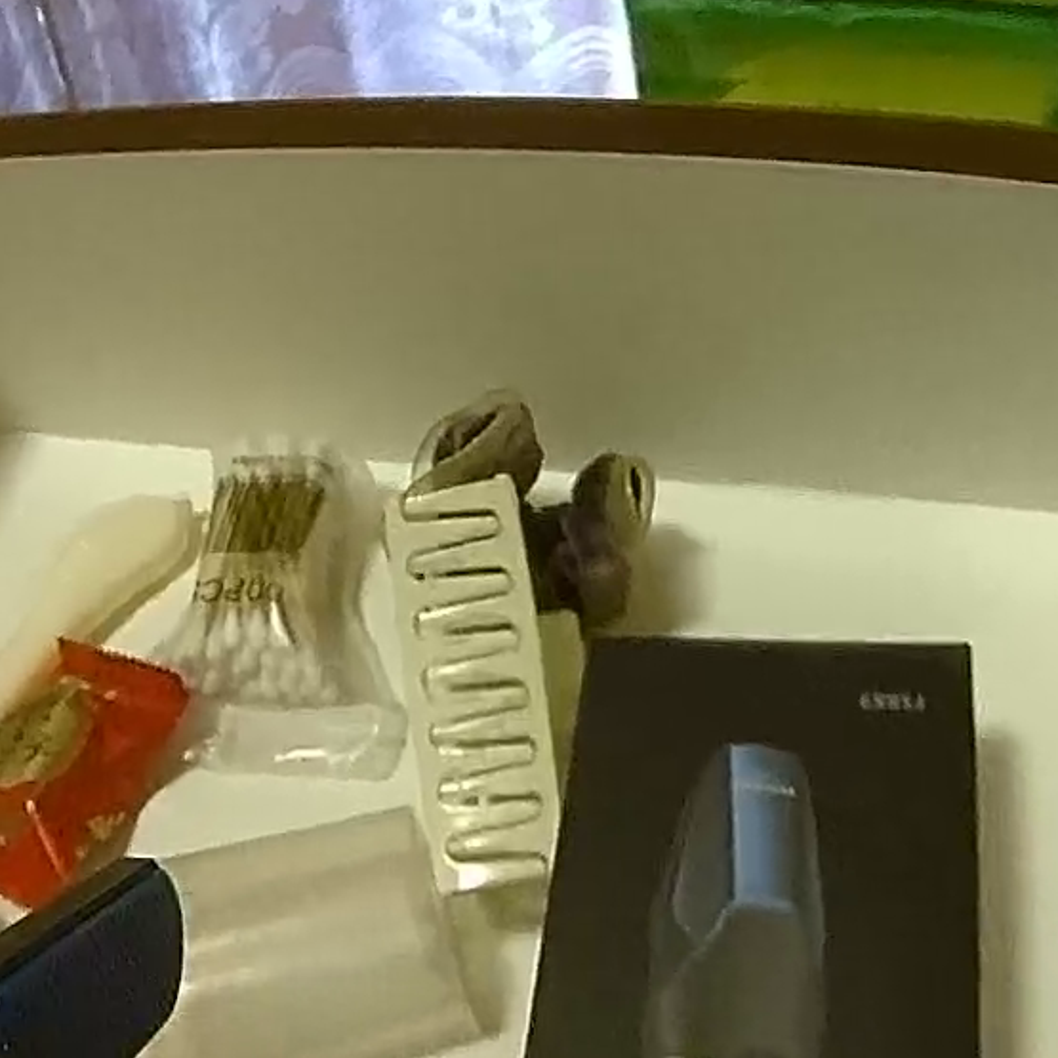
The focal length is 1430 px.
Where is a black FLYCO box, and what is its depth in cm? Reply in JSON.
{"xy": [752, 1049], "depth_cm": 23.2}
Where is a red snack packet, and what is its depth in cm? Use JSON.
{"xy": [54, 792], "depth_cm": 30.5}
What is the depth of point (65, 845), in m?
0.302
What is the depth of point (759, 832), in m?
0.260
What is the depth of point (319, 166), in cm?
32.2
